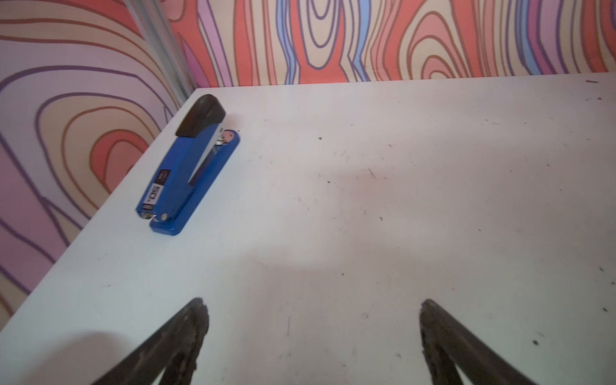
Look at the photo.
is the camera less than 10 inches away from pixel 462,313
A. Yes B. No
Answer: A.
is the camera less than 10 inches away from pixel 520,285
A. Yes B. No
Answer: A.
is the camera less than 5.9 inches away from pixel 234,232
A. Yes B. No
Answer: B.
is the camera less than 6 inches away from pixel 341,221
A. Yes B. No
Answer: B.
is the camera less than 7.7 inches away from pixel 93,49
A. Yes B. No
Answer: B.
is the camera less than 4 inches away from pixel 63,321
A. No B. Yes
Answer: A.
